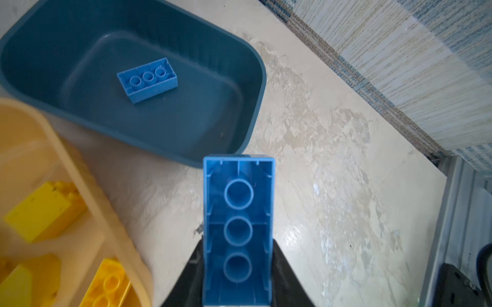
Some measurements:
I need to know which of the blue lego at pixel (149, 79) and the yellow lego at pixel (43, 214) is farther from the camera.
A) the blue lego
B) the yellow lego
A)
